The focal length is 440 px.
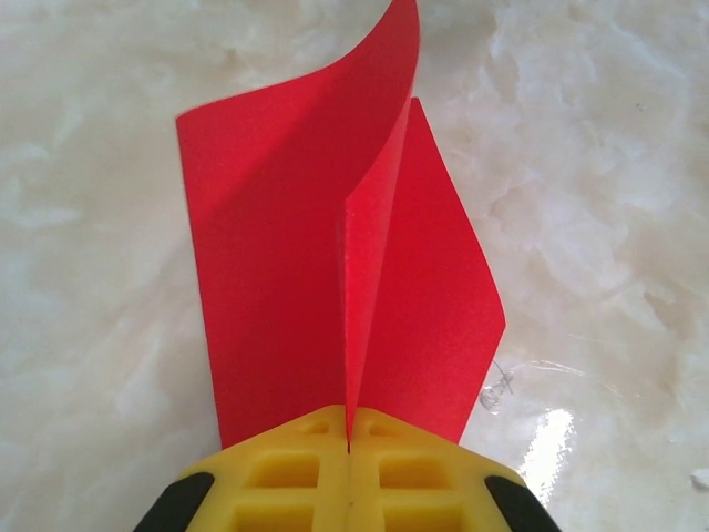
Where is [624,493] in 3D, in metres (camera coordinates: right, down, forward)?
(0.084, 0.068, 0.131)

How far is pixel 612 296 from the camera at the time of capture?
155 millimetres

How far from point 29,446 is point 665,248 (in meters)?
0.219

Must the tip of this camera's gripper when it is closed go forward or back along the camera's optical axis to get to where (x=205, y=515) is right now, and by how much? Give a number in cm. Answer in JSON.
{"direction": "back", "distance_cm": 4.0}

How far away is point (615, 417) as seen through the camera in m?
0.139

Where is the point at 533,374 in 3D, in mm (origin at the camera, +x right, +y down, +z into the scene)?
(60, 34, 140)

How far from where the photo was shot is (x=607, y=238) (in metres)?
0.164

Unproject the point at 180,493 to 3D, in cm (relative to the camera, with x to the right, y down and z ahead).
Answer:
(-2.3, 3.0, 5.8)

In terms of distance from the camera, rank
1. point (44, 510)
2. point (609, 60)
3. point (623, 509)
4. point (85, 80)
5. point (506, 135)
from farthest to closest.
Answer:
1. point (609, 60)
2. point (506, 135)
3. point (85, 80)
4. point (623, 509)
5. point (44, 510)

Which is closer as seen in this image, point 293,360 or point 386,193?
point 293,360

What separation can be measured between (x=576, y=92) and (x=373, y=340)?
146 mm

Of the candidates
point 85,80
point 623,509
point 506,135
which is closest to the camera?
point 623,509

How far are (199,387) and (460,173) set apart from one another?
0.383 feet

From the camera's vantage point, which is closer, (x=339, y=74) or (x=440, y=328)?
(x=440, y=328)

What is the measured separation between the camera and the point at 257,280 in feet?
0.445

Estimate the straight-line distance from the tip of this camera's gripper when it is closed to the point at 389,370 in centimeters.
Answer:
4.1

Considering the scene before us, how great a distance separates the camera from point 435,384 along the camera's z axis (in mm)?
133

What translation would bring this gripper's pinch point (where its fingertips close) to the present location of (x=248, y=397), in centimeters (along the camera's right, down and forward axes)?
(-2.9, 0.2, 3.0)

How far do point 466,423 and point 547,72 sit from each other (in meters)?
0.156

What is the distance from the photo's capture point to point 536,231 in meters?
0.160

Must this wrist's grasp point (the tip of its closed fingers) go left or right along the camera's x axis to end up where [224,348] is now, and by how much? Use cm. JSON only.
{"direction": "left", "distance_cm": 3.7}

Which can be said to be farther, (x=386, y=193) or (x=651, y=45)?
(x=651, y=45)

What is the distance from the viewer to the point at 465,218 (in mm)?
157

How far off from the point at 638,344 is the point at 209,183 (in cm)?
15.7

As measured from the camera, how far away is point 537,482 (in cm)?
12.8

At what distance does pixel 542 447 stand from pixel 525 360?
0.026m

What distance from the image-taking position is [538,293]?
0.151 m
